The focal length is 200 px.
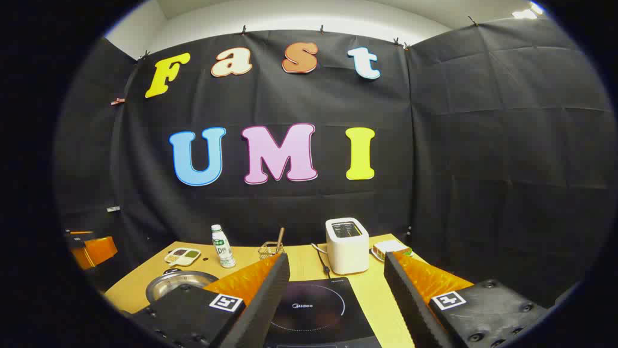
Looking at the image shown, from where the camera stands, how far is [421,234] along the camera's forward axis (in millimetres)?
1076

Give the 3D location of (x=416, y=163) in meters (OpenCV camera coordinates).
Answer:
(0.708, -0.080, 1.133)

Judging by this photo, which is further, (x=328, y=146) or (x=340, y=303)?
(x=328, y=146)

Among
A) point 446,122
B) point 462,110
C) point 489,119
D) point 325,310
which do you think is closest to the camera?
point 325,310

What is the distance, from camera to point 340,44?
100.4cm

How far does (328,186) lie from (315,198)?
0.103 metres

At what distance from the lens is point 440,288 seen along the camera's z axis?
6.9 cm

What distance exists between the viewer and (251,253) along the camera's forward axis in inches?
31.10

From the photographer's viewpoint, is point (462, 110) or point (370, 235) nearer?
point (462, 110)

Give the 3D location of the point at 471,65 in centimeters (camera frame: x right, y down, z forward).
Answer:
(87.7, -70.1, 61.6)

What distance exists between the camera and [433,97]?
940 millimetres

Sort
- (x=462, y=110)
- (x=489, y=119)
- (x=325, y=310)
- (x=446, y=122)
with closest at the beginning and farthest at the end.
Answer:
(x=325, y=310), (x=489, y=119), (x=462, y=110), (x=446, y=122)

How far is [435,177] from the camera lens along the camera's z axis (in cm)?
99.1

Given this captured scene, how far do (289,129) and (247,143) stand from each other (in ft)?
0.786

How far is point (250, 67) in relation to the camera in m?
0.911

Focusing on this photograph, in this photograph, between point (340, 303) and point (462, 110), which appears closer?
point (340, 303)

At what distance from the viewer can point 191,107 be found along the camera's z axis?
2.852 feet

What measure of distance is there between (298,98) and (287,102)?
0.062 metres

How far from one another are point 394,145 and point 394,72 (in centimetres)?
61.6

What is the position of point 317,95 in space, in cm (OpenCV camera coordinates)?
(3.6, -50.0, 101.2)

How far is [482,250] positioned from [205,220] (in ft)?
4.975

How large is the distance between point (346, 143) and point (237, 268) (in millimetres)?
890

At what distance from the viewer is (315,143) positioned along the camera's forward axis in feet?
3.358
